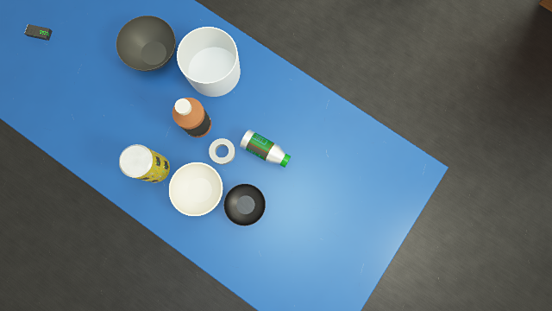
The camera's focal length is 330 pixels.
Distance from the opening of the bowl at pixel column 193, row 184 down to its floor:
0.040 m
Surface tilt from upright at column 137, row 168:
89°
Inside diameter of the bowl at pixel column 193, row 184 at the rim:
0.111 m
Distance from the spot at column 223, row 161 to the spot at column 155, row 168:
0.149 m
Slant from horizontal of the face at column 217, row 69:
0°
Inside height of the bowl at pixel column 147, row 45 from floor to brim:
0.052 m
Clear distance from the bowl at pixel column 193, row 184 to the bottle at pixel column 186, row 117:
0.066 m
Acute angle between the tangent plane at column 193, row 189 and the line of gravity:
90°
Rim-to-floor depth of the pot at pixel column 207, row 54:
0.084 m
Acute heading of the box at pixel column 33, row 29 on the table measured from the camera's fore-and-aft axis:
82°
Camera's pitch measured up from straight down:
10°
